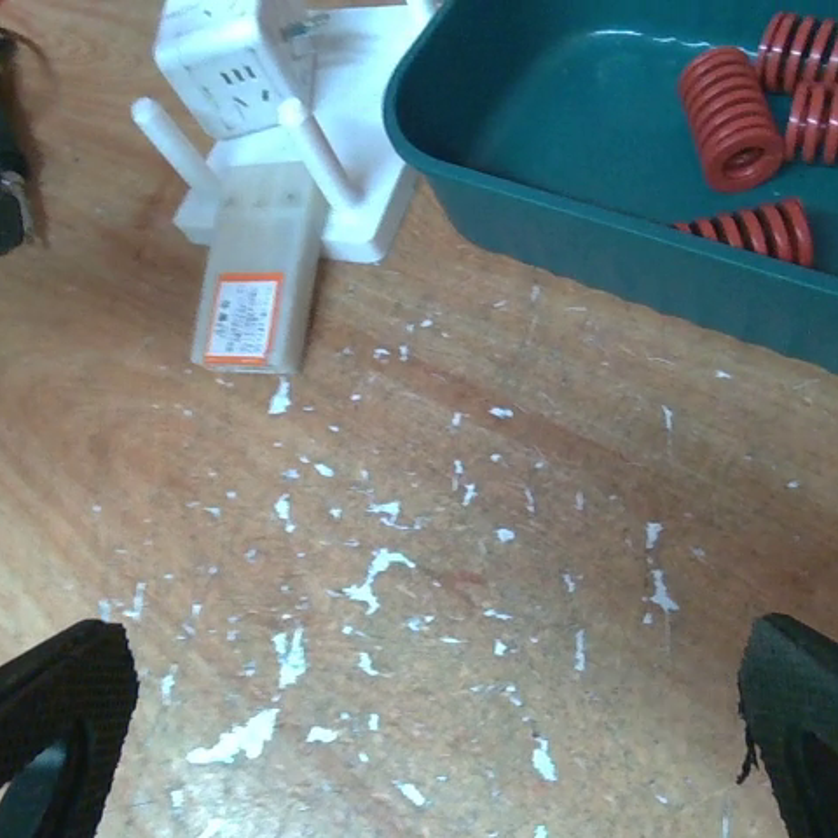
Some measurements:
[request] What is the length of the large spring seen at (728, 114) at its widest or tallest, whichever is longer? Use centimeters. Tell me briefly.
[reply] The object referred to as the large spring seen at (728, 114) is roughly 6.0 cm long.
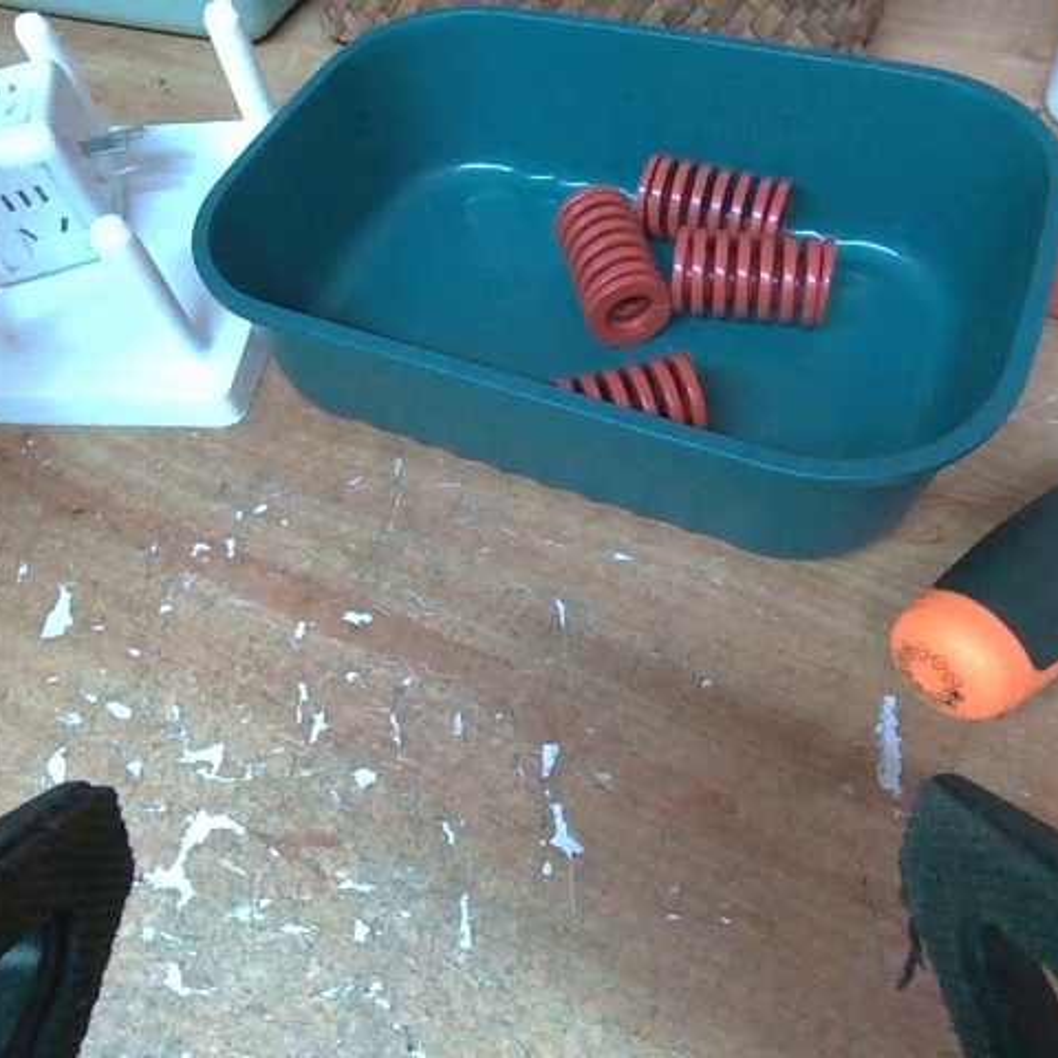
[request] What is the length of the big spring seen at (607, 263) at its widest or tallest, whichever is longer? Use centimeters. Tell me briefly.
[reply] The object referred to as the big spring seen at (607, 263) is roughly 5.9 cm long.
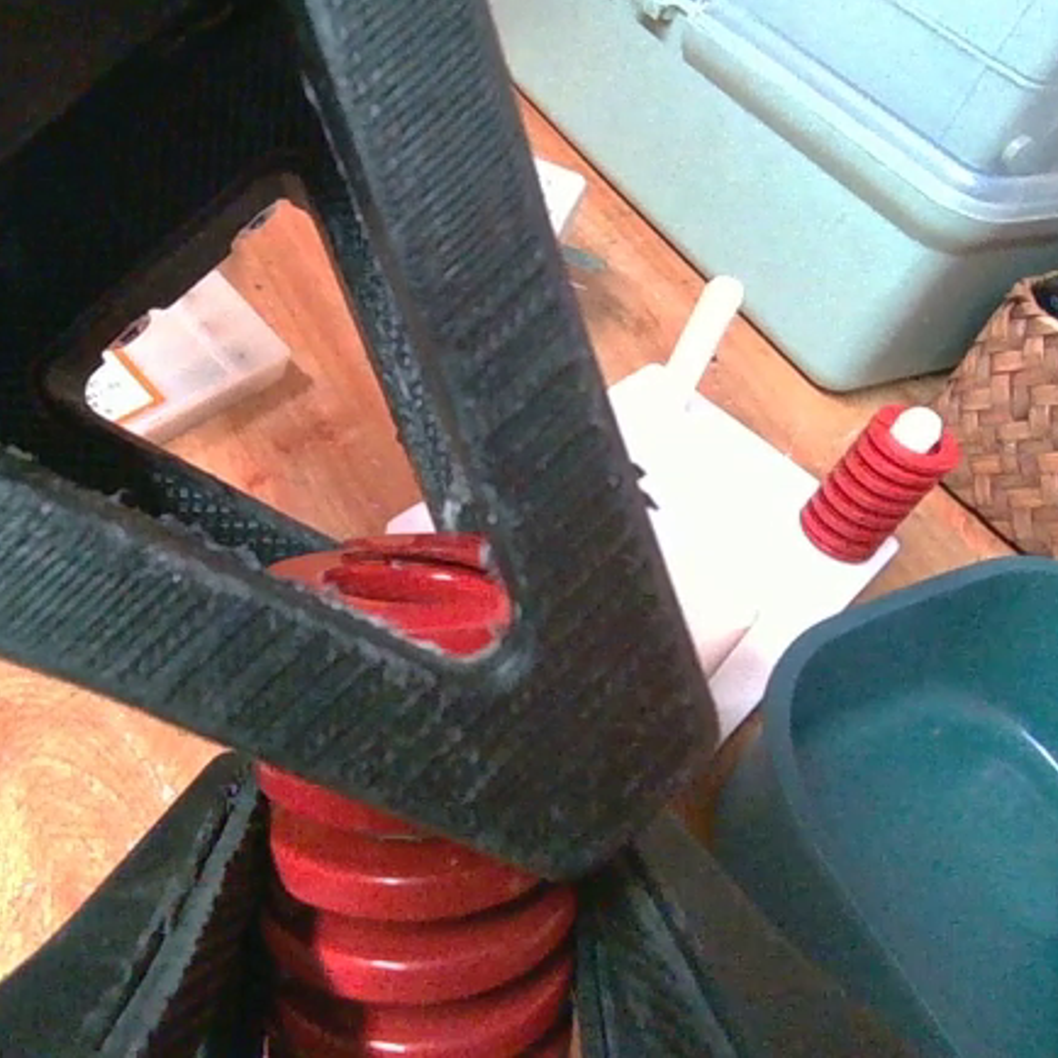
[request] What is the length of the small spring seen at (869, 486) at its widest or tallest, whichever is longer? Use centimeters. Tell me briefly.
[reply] The object referred to as the small spring seen at (869, 486) is roughly 6.1 cm long.
